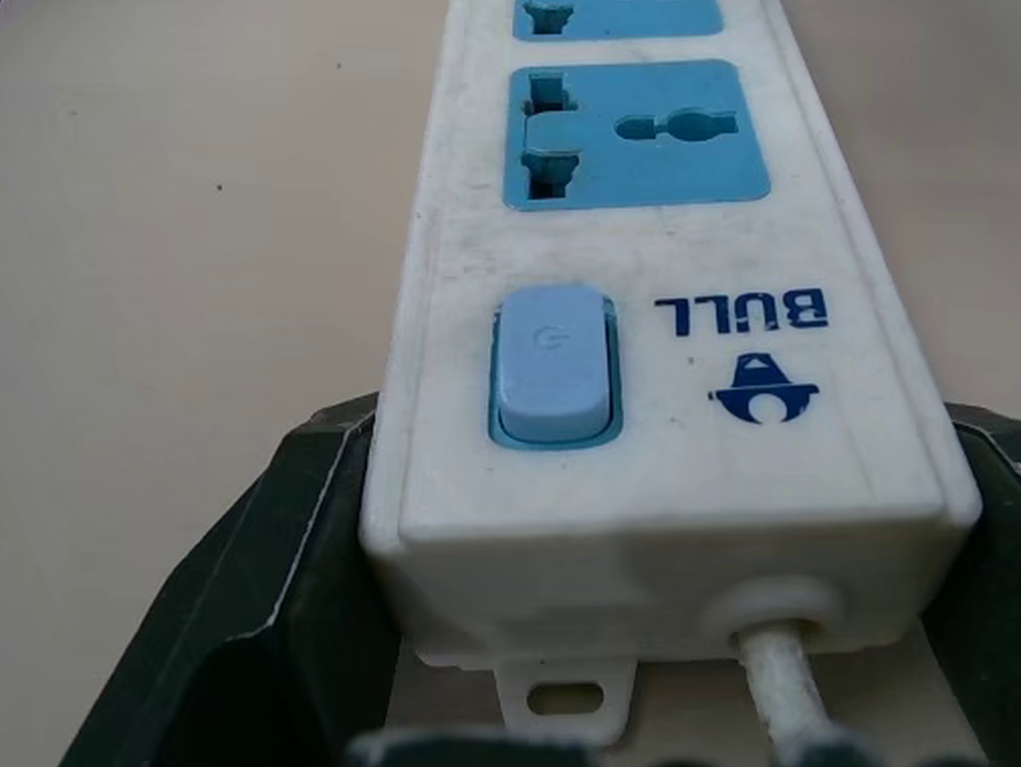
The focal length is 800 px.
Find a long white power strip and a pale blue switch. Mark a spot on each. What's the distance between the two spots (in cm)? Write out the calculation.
Long white power strip: pixel (666, 441), depth ≈ 7.1 cm
Pale blue switch: pixel (549, 346), depth ≈ 7.4 cm
Difference in the image plane ≈ 1.4 cm
Depth difference = 7.4 - 7.1 = 0.3 cm
Distance = √(difference in the image plane² + depth difference²) = √(1.4² + 0.3²) = 1.4 cm
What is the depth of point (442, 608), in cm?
7.3
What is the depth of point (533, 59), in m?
0.11
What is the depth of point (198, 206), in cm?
14.6
